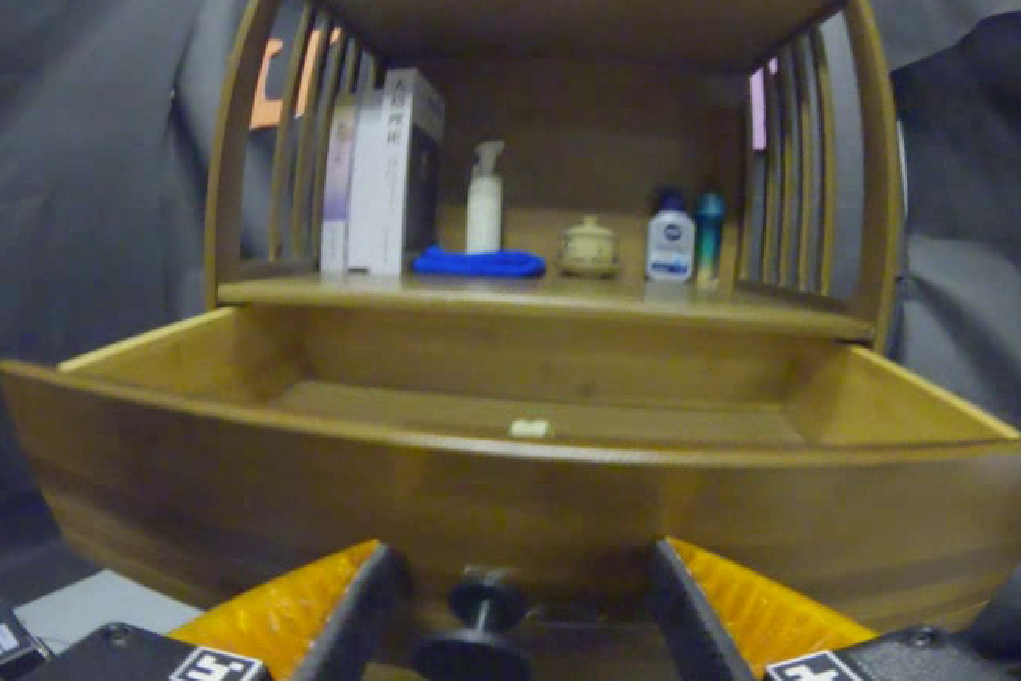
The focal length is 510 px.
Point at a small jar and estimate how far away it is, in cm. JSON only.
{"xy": [589, 248], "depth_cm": 62.7}
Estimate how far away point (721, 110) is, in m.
0.63
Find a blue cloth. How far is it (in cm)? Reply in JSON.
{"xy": [478, 262], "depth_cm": 56.5}
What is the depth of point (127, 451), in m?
0.17
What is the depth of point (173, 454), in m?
0.16
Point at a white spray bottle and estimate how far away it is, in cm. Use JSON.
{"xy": [484, 198], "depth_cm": 64.1}
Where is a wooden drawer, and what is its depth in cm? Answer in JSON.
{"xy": [536, 493], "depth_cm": 15.0}
